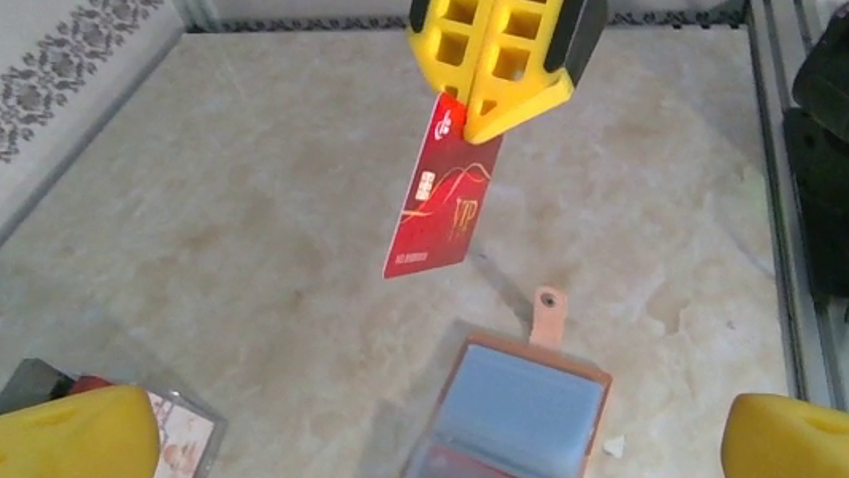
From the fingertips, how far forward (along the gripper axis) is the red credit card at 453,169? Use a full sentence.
Only counting the approach direction, the red credit card at 453,169 is forward of the fingertip plane by 4.4 in.

